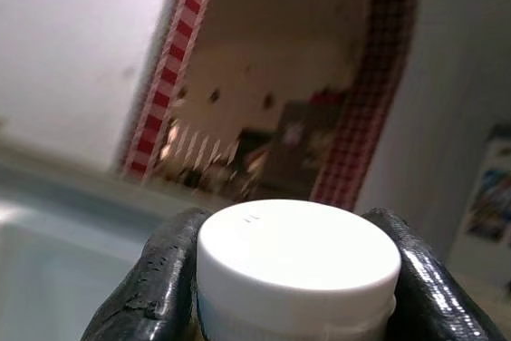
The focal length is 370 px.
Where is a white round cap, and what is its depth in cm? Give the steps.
Location: (298, 275)
Opposite edges: (197, 282), (393, 301)
Size in the image = sqrt((393 - 197)^2 + (301 - 282)^2) = 197 px
Actual size: about 3.3 cm
Depth = focal length * actual size / size in the image = 370 * 3.3 / 197 = 6.2 cm
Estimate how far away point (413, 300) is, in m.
0.062
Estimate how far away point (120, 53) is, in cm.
88.4
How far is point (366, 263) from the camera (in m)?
0.062
